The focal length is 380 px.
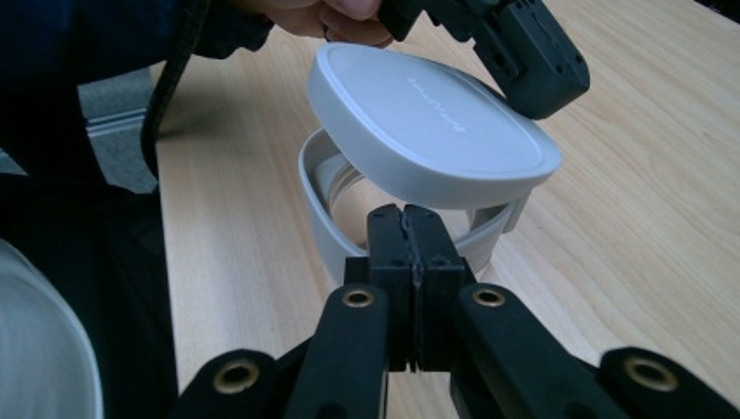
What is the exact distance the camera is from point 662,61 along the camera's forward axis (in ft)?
1.219

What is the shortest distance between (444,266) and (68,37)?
267 millimetres

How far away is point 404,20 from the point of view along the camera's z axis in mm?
161

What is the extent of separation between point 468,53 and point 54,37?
330mm

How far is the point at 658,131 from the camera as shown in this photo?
312mm

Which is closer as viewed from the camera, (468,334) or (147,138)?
(468,334)

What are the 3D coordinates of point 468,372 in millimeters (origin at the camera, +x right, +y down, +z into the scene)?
(18, 30, 70)

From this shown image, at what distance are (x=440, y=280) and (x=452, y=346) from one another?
0.52 inches

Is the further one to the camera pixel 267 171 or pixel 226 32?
pixel 267 171

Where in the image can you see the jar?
(349, 199)

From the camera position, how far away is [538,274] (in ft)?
0.772

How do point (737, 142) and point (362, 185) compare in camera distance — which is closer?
point (362, 185)

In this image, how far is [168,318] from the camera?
0.861 feet

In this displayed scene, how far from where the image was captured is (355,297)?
0.241ft

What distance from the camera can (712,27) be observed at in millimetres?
409

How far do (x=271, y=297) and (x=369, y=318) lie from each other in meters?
0.174

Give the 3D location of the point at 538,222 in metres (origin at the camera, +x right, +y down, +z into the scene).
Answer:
(0.115, 0.009, 0.258)

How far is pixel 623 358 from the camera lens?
0.186ft
